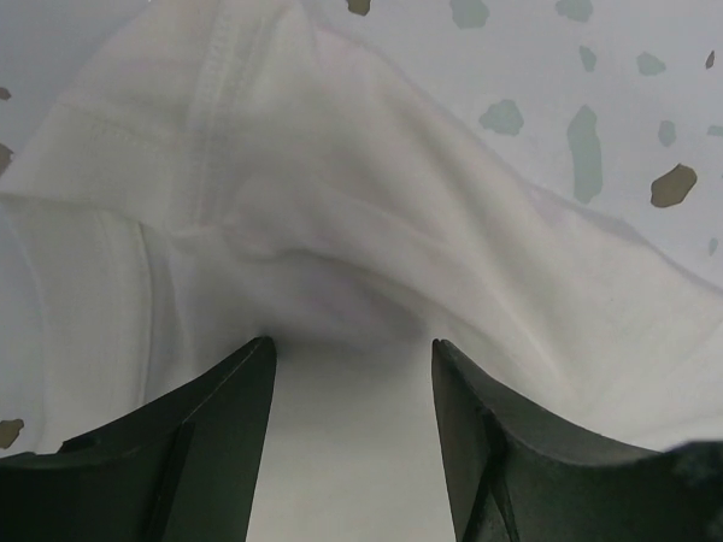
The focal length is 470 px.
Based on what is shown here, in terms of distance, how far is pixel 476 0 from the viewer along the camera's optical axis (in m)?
0.132

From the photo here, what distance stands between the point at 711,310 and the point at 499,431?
0.526 feet

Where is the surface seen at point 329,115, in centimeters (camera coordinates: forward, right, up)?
(13.5, -0.9, 4.5)

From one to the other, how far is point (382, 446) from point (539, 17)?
0.503 feet

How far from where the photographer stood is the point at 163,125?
0.129 metres

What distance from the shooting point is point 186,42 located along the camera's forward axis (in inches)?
4.86

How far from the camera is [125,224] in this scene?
0.135m

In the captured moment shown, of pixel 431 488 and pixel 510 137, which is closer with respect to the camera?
pixel 510 137

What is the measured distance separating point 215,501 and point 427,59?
124mm

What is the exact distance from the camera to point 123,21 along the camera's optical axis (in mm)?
120

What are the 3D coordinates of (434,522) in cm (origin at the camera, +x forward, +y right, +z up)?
(19.3, 3.0, -10.5)

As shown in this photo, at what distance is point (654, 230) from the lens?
6.58 inches

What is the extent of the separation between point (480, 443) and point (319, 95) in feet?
0.330

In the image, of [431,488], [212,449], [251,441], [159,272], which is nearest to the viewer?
[212,449]

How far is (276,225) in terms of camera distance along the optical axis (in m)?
0.143

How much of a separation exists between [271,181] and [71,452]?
0.292 ft

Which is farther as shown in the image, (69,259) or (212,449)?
(69,259)

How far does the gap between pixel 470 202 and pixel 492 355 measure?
5.9cm

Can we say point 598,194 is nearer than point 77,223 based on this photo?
No

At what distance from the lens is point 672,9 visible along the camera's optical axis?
143mm

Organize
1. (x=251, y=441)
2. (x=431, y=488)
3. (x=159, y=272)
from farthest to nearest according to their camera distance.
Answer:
1. (x=431, y=488)
2. (x=159, y=272)
3. (x=251, y=441)

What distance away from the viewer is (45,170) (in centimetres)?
12.7

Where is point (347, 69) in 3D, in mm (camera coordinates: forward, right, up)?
(132, -4, 57)
